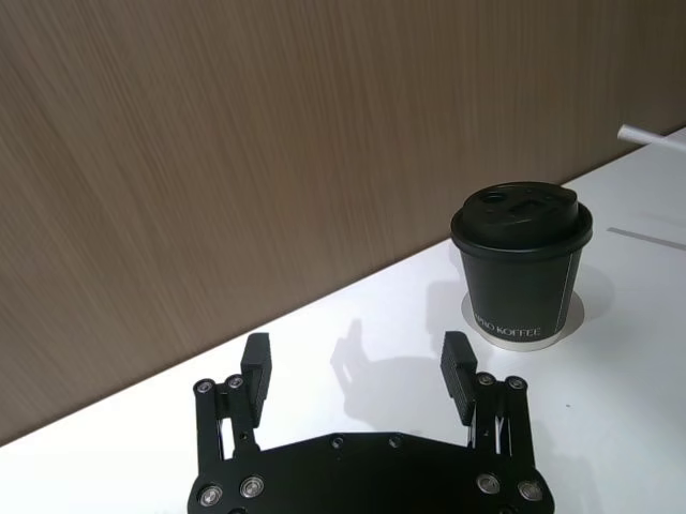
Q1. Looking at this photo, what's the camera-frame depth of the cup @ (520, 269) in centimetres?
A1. 26.1

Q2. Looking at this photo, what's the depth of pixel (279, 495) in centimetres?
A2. 11.1

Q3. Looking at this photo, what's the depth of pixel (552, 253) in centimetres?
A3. 25.0

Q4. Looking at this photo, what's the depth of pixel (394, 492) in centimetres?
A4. 10.8

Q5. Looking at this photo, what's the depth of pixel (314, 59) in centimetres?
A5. 33.5

